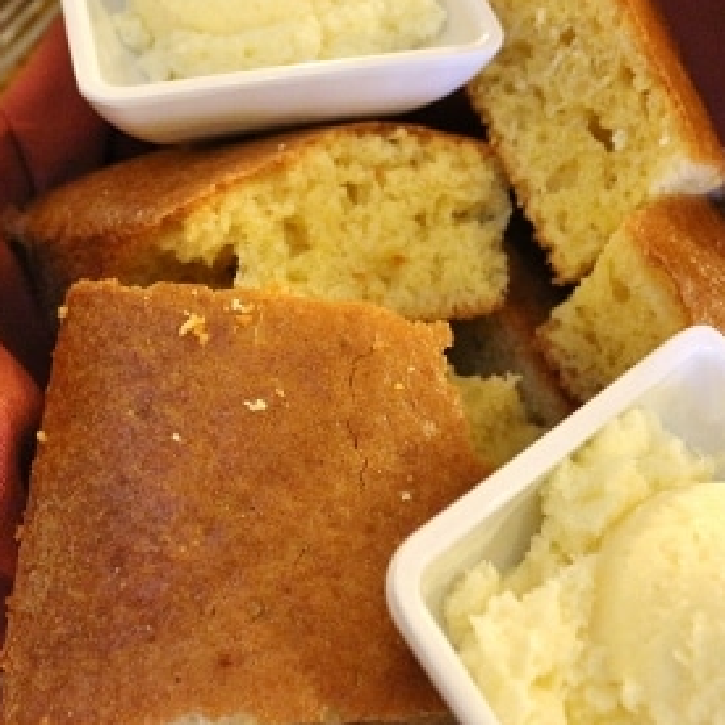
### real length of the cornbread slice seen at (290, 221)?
87 millimetres

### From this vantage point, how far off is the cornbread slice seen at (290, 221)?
294 millimetres

